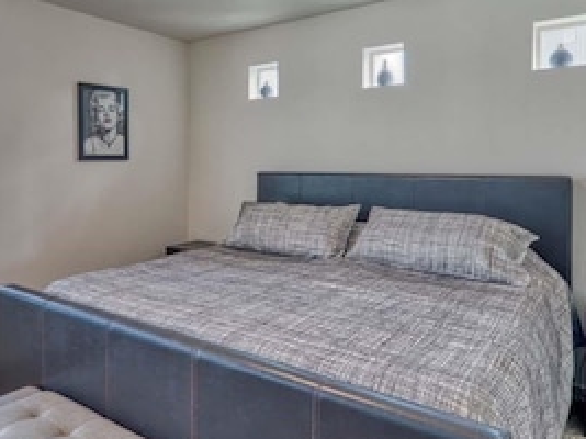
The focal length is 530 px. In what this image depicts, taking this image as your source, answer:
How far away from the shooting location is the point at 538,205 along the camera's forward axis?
322cm

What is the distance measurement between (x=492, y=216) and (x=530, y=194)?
0.76ft

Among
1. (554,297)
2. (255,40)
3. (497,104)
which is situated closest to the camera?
(554,297)

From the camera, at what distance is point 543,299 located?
2618 mm

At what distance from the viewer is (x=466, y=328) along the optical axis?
2048mm

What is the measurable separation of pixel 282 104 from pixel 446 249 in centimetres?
181

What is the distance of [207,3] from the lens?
3446 millimetres

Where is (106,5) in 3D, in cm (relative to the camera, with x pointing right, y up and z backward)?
(-131, 149, -339)

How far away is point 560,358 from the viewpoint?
2.65 meters

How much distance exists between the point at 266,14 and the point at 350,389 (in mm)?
3064

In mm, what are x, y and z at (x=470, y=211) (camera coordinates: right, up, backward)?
(1014, 73, -3401)

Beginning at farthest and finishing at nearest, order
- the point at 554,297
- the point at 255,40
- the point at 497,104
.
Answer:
the point at 255,40 → the point at 497,104 → the point at 554,297

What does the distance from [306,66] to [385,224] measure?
1480 millimetres

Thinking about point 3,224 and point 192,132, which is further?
point 192,132

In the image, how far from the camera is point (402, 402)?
1.41 metres

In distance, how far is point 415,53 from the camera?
11.7ft

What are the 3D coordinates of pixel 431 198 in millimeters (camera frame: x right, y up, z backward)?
(818, 157, -3511)

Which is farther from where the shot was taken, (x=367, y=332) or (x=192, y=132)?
(x=192, y=132)

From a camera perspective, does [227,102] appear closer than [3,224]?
No

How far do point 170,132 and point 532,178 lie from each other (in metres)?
2.73

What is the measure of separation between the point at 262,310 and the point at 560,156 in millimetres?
2077

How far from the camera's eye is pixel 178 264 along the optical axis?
3006 millimetres

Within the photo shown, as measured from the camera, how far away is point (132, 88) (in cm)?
402
